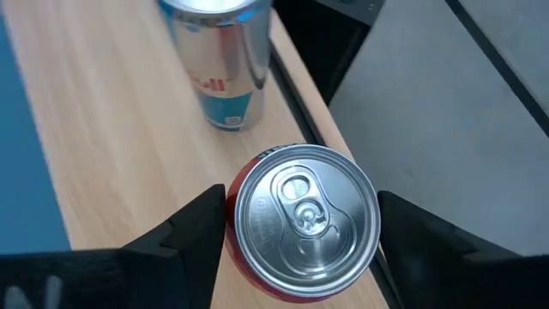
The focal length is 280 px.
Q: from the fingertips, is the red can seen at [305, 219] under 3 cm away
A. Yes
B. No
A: A
